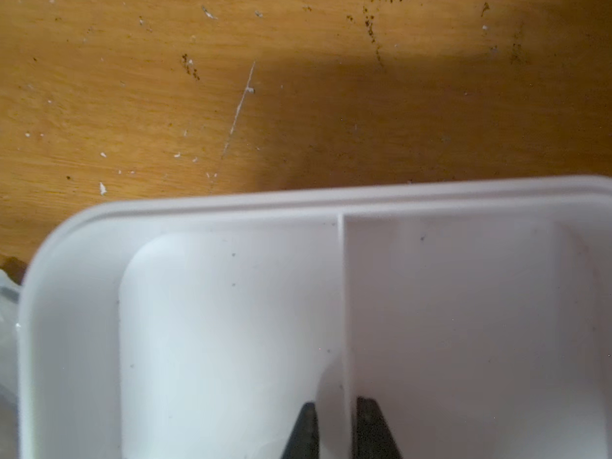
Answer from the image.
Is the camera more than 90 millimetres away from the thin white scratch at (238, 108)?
yes
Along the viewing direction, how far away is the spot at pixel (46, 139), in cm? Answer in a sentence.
Seen from the camera, the spot at pixel (46, 139) lies at a depth of 23.7 centimetres.
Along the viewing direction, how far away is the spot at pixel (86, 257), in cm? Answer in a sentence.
Along the camera's viewing axis, the spot at pixel (86, 257) is 8.6 centimetres out.
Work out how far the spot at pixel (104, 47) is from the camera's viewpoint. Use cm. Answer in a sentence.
The spot at pixel (104, 47) appears at a camera distance of 23.3 centimetres.
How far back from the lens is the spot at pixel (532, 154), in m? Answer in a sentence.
The spot at pixel (532, 154) appears at a camera distance of 0.188 metres.
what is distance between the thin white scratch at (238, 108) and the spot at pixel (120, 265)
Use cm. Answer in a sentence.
The actual distance between the thin white scratch at (238, 108) and the spot at pixel (120, 265) is close to 14.7 centimetres.
